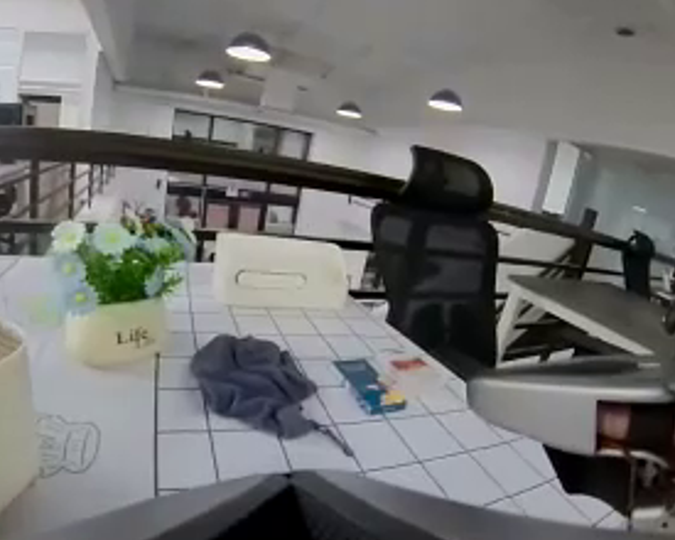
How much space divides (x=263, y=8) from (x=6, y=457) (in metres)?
4.886

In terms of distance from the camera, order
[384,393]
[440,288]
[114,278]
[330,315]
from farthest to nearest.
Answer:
1. [440,288]
2. [330,315]
3. [384,393]
4. [114,278]

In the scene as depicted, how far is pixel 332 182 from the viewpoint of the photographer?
104.8cm

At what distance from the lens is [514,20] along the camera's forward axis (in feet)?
12.013

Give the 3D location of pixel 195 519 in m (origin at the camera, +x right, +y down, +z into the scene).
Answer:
(-0.031, 0.057, 0.070)

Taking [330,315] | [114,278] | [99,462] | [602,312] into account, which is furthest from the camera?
[602,312]

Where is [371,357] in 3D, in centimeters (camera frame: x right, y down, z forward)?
(5.2, 12.6, 53.6)

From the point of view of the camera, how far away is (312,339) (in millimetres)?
557

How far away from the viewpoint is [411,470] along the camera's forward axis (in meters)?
0.335

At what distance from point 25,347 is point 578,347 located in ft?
4.120

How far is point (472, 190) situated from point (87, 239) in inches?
41.84

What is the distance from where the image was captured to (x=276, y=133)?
5.819 meters

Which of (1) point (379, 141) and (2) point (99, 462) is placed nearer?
(2) point (99, 462)

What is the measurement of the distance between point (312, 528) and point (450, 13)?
4.887 meters

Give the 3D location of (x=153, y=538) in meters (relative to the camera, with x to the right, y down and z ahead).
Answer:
(-0.036, 0.056, 0.059)

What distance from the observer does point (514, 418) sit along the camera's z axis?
167mm

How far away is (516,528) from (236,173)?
95.4 cm

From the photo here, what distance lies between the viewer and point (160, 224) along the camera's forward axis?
0.390 meters

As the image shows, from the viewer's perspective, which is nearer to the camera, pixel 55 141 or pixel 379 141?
pixel 55 141

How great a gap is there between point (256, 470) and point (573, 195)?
6.385m

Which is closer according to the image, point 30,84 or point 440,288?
point 440,288

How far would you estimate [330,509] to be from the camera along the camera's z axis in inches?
3.24

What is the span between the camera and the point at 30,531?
162 millimetres
